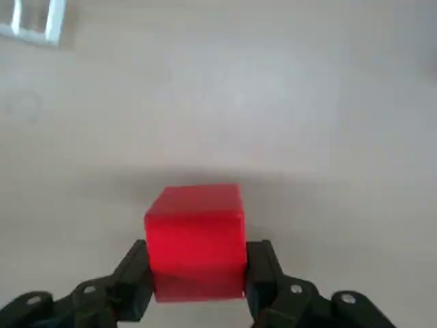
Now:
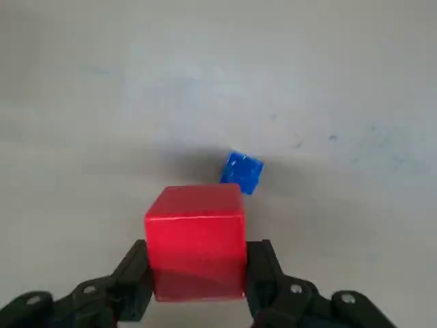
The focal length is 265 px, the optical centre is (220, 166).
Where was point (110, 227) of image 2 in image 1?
[343, 151]
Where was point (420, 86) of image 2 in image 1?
out of view
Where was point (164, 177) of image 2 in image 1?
[415, 84]
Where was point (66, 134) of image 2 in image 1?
[294, 35]
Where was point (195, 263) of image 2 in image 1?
moved
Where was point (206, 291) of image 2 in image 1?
moved
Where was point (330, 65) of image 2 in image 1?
out of view
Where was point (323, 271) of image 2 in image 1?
out of view
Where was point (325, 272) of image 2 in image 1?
out of view
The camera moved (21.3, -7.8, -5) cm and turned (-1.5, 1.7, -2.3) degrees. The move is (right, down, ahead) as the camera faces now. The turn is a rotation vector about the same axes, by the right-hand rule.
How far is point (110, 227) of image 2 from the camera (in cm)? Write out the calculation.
Match in image 1: (343, 151)
Lens distortion: small
With the camera's turn undone = (343, 151) rotated by (1.5, -1.7, 2.3) degrees = (334, 149)
Shift in x = 334 − 110 = 224 px
Pixels from centre = 334 − 220 = 114 px
Depth = (focal length × move right − pixels from centre × move ahead) ÷ shift = (265 × 21.3 − 114 × (-5)) ÷ 224 = (5644.5 − (-570)) ÷ 224 = 6214.5 ÷ 224 = 27.7 cm
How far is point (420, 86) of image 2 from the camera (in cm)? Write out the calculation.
Match in image 1: out of view, so can't triangulate
Depth by eye ≈ 25.3 cm
